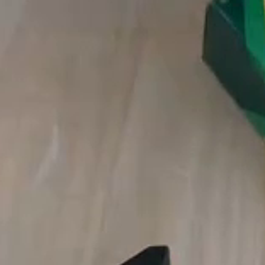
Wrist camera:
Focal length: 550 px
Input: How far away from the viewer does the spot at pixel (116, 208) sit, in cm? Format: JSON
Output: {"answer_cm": 16.3}
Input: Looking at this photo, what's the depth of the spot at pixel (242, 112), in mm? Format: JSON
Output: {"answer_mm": 182}
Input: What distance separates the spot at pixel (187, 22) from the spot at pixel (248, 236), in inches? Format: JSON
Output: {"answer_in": 3.7}
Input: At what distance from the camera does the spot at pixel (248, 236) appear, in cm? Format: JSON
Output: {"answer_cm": 15.3}
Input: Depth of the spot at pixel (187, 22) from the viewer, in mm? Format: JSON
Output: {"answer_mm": 212}
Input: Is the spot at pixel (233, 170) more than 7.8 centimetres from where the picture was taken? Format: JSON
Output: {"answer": true}
